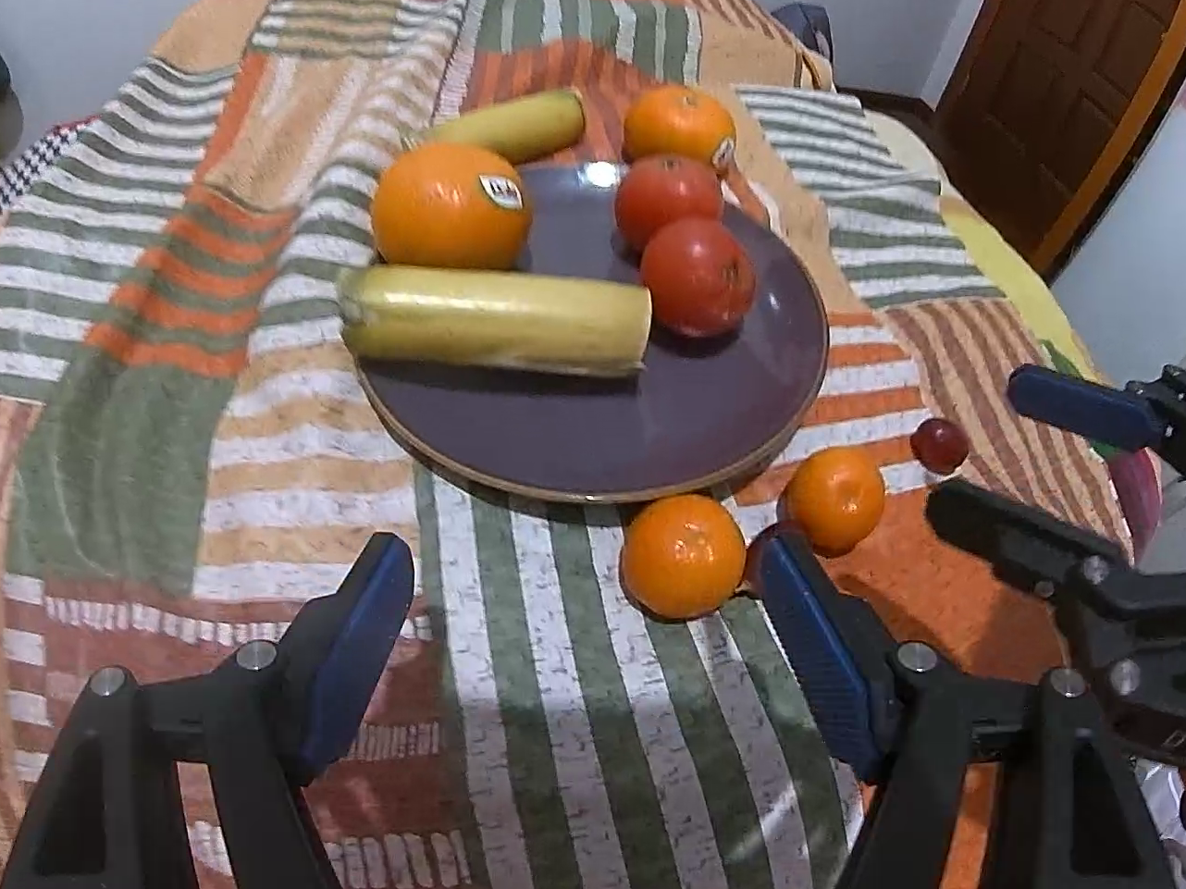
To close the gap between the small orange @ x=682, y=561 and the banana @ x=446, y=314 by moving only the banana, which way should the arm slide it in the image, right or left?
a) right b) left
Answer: a) right
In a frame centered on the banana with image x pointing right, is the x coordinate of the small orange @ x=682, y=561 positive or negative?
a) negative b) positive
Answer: b) positive
